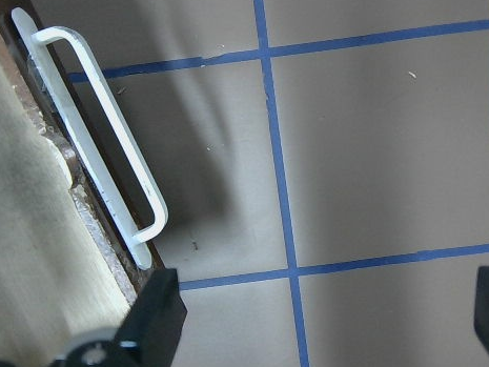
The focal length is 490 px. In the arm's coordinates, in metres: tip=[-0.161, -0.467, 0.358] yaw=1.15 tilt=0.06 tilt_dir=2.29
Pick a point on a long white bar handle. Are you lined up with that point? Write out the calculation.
Long white bar handle: pixel (36, 40)
Spot straight below the gripper: (301, 145)
Gap right in the picture ≈ -0.185 m
Gap up in the picture ≈ 0.093 m
Picture right, in the arm's axes = (cos(yaw), sin(yaw)) = (cos(1.15), sin(1.15)) = (0.408, 0.913)
Picture up, in the arm's axes = (-sin(yaw), cos(yaw)) = (-0.913, 0.408)
Move = gap right × picture right + gap up × picture up = -0.185 × (0.408, 0.913) + 0.093 × (-0.913, 0.408) = (-0.160, -0.131) m
New position = tip + move = (-0.161, -0.467) + (-0.160, -0.131) = (-0.321, -0.598) m
Length of the move = √((-0.160)² + (-0.131)²) = 0.207 m
Lined up (within 0.02 m)? 0.207 ≥ 0.02, so no
